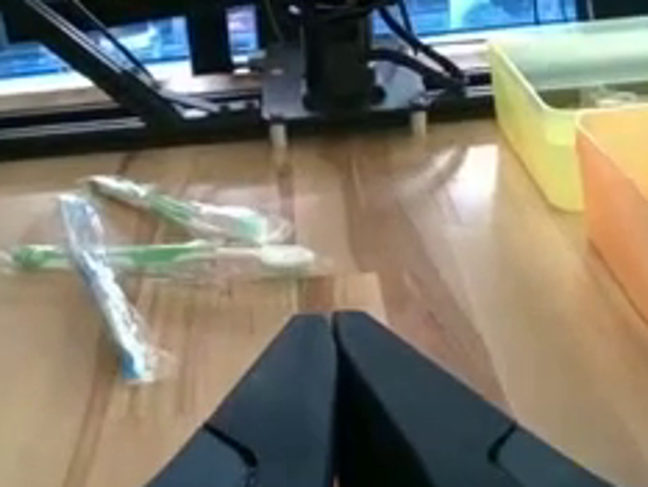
1. From where the camera is, is the point at [257, 429] the more distant one compared to the point at [643, 354]? Answer yes or no.
no
2. The point at [529, 346] — depth? Tell me briefly.
Its depth is about 43.1 centimeters.
3. Between the point at [335, 340] and the point at [585, 480], which is at greater depth? Tell me briefly.
The point at [335, 340], it's more distant.
4. distance camera the point at [446, 176]
Tell me briefly.
I'd estimate 60.7 centimeters.
5. What is the distance between the camera and the point at [629, 112]? Tell me briefly.
Looks like 50.7 centimeters.
